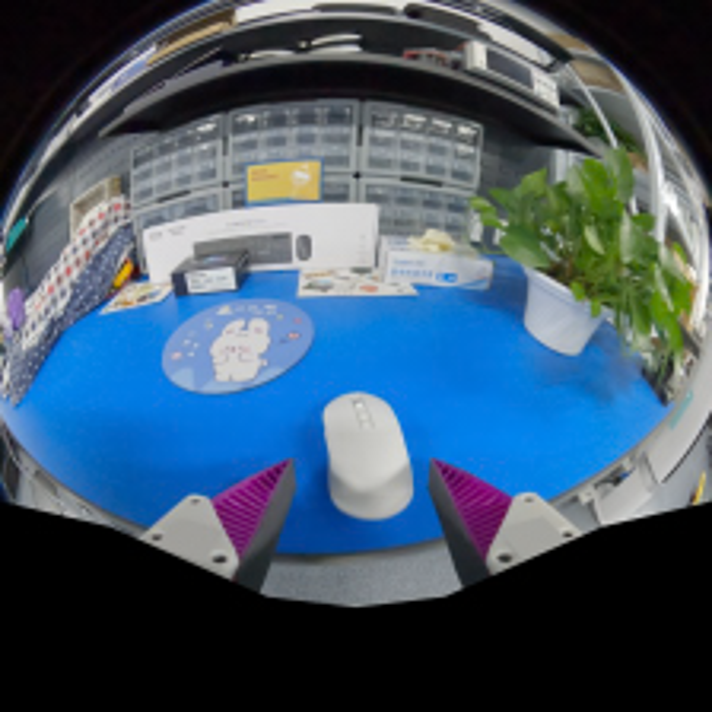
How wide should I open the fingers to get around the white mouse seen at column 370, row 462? 5.4 centimeters.
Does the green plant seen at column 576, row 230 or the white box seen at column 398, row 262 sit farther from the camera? The white box.
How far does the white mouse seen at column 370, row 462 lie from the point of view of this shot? 18.9 centimeters.
